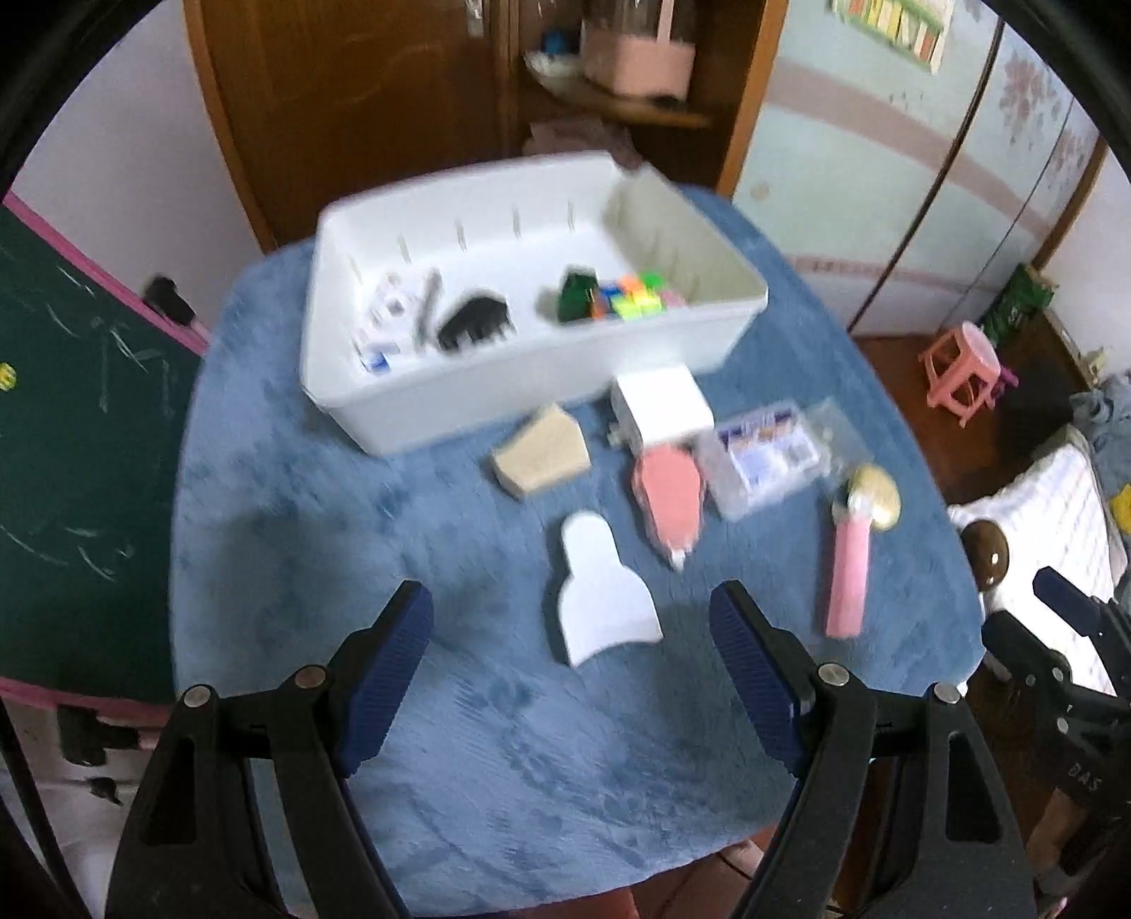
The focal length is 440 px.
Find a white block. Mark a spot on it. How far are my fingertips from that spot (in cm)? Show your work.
Where the fingertips would meet: at (566, 585), depth ≈ 13.1 cm
White block: at (661, 404), depth ≈ 27.9 cm
Ahead = object depth − fingertip depth = 27.9 − 13.1 = 14.8 cm
Right of the fingertips ≈ 6.3 cm
Down from the fingertips ≈ -7.9 cm
Distance = √(ahead² + right² + down²) = √(14.8² + 6.3² + (-7.9)²) = 17.9 cm
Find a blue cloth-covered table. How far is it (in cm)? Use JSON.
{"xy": [425, 743], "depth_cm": 20.3}
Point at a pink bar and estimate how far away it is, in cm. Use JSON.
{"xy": [849, 573], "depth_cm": 23.9}
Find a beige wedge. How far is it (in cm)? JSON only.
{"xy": [541, 460], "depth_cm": 26.3}
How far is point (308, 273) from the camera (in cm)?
37.3
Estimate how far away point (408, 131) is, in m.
0.907
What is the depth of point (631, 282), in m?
0.296
